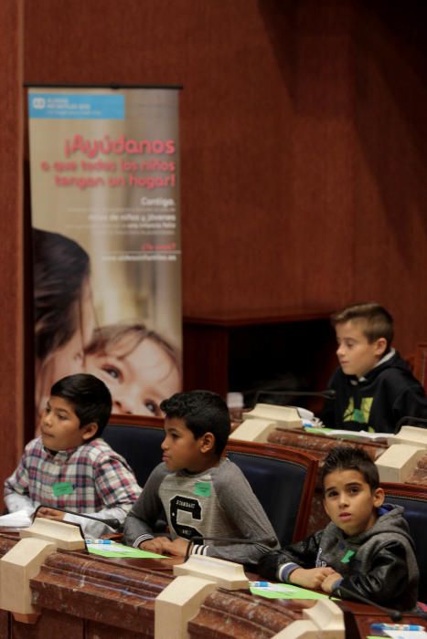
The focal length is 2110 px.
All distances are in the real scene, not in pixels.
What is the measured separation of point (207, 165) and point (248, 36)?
93 cm

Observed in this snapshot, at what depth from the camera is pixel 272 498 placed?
5.65 metres

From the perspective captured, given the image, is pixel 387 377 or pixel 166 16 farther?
pixel 166 16

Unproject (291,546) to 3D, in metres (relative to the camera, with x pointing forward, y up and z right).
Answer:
(5.02, -0.54, 0.18)

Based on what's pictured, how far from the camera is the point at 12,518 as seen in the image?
5.08 meters

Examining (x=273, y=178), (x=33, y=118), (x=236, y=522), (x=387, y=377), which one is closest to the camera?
(x=236, y=522)

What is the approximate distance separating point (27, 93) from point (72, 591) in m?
7.97

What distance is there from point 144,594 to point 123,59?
9.65m

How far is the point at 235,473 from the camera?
547 cm

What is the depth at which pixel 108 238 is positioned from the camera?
11581 millimetres

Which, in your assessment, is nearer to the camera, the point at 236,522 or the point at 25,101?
the point at 236,522

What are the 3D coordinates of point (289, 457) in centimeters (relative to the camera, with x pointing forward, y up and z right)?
(564, -37, 20)

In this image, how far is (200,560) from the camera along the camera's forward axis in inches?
150

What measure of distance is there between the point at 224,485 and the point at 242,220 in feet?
28.6

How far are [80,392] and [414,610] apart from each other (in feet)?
7.05

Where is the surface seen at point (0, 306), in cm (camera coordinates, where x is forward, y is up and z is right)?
(917, 6, -92)

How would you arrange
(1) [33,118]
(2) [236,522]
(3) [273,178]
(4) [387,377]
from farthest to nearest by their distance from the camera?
1. (3) [273,178]
2. (1) [33,118]
3. (4) [387,377]
4. (2) [236,522]

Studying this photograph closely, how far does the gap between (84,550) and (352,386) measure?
4285mm

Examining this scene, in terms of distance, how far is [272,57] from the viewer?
14.1 m

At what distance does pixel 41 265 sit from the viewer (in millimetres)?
11496

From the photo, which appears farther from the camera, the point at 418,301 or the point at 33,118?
the point at 418,301

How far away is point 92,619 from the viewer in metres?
3.82

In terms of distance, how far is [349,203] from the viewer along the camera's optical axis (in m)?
14.2
